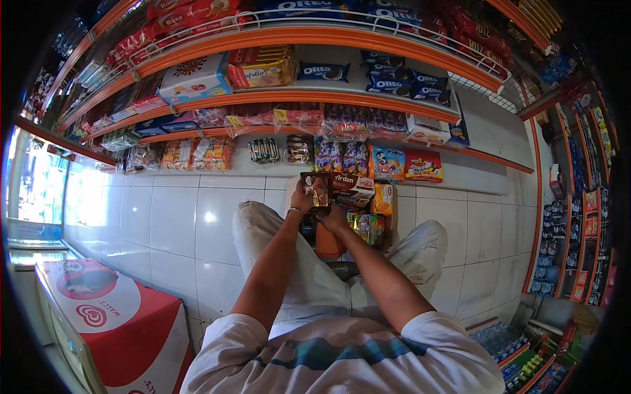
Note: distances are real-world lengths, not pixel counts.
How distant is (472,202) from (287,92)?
4.058 ft

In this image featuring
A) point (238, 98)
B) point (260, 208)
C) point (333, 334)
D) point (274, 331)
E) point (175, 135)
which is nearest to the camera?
point (333, 334)

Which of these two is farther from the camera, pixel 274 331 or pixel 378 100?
pixel 378 100

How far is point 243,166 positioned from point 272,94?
518 millimetres

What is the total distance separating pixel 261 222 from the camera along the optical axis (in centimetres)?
52.8

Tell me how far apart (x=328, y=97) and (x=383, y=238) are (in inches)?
22.11

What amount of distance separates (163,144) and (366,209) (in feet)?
3.718

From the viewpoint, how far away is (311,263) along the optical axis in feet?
1.620

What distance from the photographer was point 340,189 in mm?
722

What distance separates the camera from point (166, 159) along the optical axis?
82.9 cm

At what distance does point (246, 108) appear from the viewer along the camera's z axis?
21.73 inches

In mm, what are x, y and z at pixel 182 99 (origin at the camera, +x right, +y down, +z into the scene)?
(-378, -292, 425)

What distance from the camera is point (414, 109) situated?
0.497m

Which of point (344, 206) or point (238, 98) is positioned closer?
point (238, 98)

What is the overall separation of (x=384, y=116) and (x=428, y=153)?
409mm

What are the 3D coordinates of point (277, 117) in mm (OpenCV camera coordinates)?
(-118, -262, 580)

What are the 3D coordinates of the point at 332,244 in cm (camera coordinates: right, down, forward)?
(5.2, 13.2, 62.1)

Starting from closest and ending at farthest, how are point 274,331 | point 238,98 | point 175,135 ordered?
point 274,331 < point 238,98 < point 175,135

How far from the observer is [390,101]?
0.479 metres

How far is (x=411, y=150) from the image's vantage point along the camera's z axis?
33.41 inches

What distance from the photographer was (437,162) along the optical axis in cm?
85.8

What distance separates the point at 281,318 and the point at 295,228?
0.763 ft
